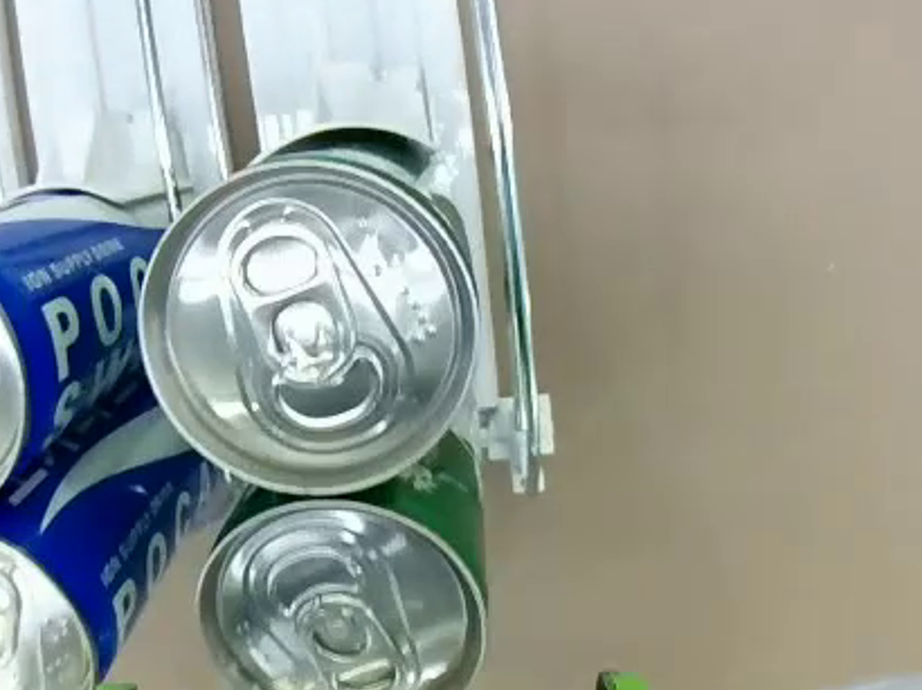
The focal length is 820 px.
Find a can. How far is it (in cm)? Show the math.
Position in the image: (309, 336)
Opposite edges: (258, 159), (366, 484)
Apparent span = sqrt((366 - 258)^2 + (484 - 159)^2) = 342 px
Real span: about 5.1 cm
Depth = focal length * real span / apparent span = 820 * 5.1 / 342 = 12.2 cm
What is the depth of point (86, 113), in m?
0.235
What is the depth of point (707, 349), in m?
0.257
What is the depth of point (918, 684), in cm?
45.7
